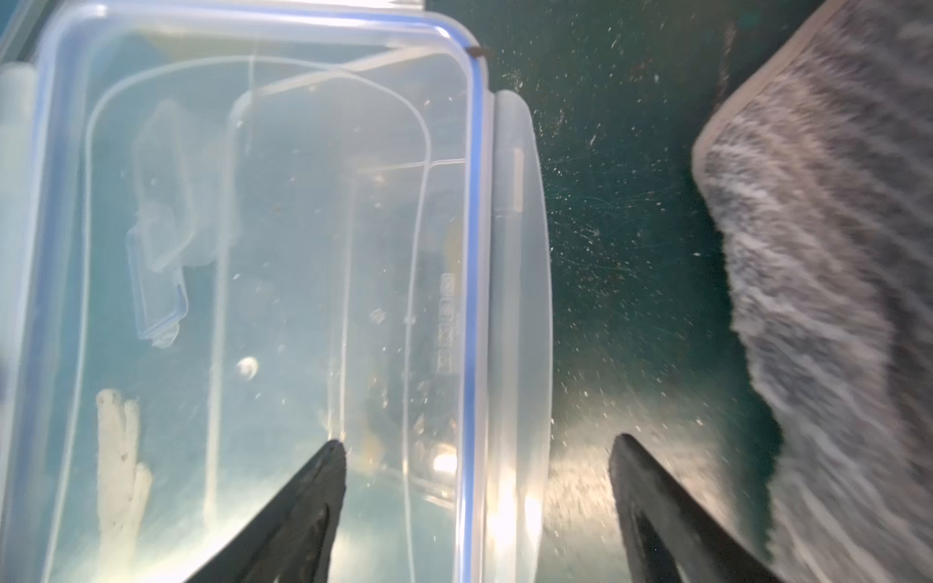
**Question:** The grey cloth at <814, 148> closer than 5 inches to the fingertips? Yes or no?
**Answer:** No.

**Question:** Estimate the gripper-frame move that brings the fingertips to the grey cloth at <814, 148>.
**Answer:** Right by 4.9 inches / up by 2.9 inches / forward by 2.5 inches.

